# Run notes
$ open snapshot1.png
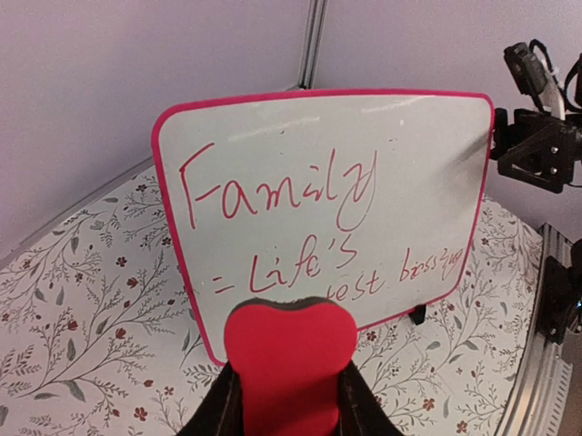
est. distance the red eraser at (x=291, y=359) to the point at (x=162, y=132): 17.8 centimeters
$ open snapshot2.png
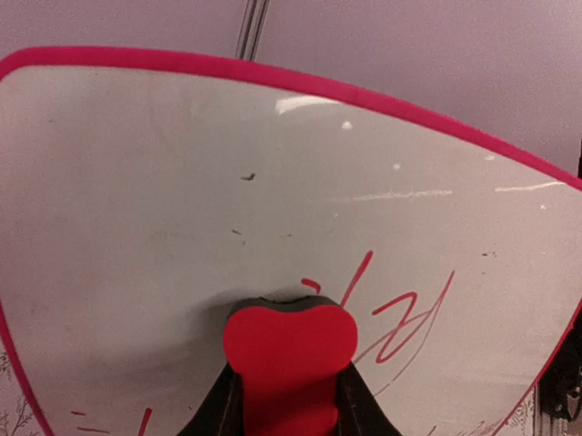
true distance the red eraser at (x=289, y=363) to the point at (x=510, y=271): 11.1 centimeters
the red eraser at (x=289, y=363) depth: 7.8 centimeters
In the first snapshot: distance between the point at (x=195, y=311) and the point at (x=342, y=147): 19.6 centimeters
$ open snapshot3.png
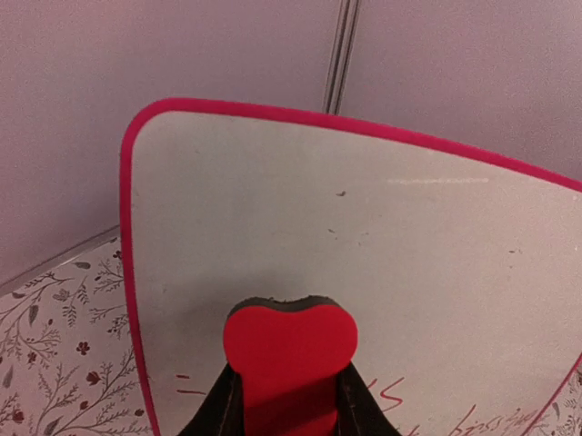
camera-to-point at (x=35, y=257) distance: 34.1 centimeters
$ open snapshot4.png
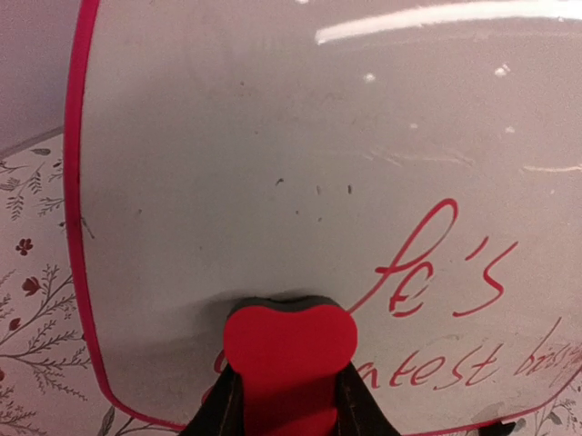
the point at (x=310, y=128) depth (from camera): 7.9 centimeters
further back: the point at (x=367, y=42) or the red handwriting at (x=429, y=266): the red handwriting at (x=429, y=266)
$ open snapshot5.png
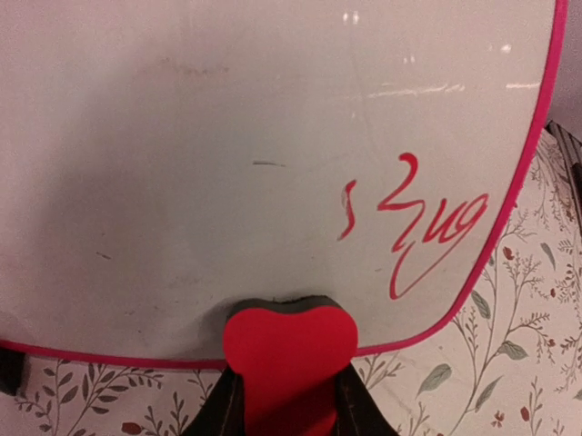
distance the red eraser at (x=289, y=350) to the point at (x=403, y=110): 6.9 centimeters
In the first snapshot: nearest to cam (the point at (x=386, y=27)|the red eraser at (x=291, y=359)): the red eraser at (x=291, y=359)
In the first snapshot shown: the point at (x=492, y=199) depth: 58.8 centimeters
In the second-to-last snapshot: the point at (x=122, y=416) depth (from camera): 14.0 centimeters
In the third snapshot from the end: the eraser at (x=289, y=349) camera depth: 7.9 centimeters
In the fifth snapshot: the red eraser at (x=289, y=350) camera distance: 8.0 centimeters
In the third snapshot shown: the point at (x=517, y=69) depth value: 39.6 centimeters
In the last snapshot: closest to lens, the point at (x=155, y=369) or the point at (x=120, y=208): the point at (x=120, y=208)
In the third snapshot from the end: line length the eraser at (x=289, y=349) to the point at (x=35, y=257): 44.9 centimeters
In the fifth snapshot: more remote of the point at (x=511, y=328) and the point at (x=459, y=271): the point at (x=511, y=328)
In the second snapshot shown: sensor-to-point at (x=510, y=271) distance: 11.7 centimeters
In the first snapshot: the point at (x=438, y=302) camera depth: 41.6 centimeters
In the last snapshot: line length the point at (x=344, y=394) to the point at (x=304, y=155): 6.2 centimeters
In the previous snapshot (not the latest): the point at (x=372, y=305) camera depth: 10.4 centimeters
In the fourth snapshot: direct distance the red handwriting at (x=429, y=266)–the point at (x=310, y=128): 6.2 centimeters
